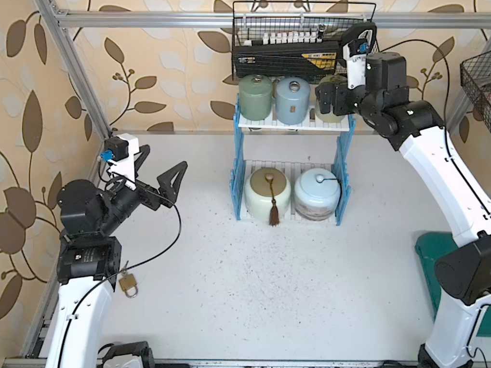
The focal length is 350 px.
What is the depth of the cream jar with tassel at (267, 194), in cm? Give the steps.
Opposite edges: (267, 167), (267, 220)
Actual size: about 14.4 cm
Size in the image = 220 - 167 = 53 px
Depth = focal length * actual size / size in the image = 350 * 14.4 / 53 = 95.1 cm
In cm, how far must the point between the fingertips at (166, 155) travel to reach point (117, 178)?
13.2
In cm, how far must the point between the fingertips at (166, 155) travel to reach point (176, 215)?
16.7
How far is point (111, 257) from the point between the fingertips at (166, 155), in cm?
22.7
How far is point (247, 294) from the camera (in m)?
0.88
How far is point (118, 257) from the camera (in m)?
0.57
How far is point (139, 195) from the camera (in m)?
0.63
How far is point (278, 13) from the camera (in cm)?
93.1
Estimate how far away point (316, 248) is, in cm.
95.8
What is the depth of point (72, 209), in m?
0.51
